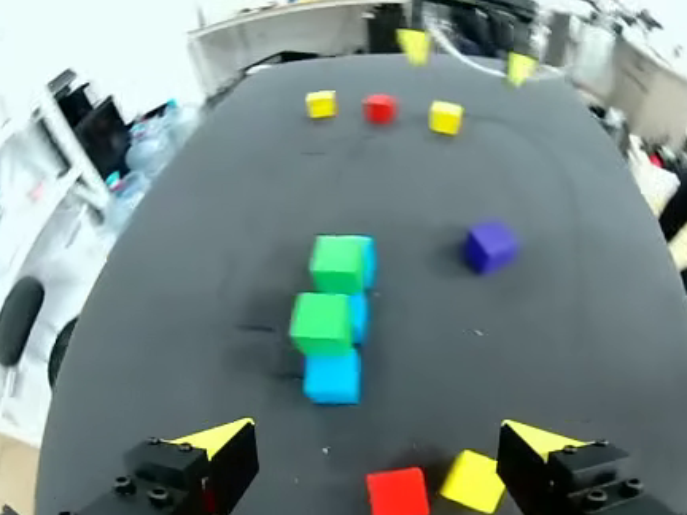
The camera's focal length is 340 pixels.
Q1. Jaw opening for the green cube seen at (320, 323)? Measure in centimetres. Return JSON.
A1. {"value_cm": 3.4}

